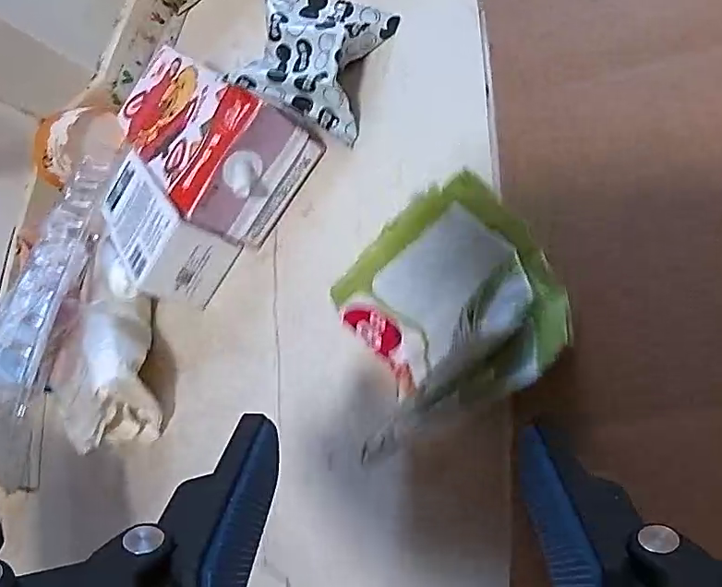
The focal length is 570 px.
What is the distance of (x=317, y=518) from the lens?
0.164 meters

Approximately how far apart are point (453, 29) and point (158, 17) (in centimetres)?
28.8

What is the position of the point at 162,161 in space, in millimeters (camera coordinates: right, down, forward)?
(-83, -55, 226)

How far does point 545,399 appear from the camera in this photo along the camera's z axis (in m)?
0.127

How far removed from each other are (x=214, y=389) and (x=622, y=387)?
150 millimetres

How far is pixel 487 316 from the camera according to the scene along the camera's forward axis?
0.404ft

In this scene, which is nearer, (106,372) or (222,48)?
(106,372)

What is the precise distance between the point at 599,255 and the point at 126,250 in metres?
0.184

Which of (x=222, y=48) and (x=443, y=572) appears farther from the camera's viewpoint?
(x=222, y=48)

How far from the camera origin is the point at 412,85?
200mm

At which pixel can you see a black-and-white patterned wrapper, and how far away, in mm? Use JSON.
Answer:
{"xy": [320, 47], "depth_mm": 199}

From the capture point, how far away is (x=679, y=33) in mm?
131

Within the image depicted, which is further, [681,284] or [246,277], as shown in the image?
[246,277]

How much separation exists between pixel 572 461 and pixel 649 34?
0.121 meters

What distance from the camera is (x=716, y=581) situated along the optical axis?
59 mm

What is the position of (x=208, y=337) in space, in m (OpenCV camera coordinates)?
(-0.062, 0.018, 0.226)

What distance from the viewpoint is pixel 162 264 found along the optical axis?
0.213 m

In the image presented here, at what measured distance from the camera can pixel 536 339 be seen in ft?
0.393
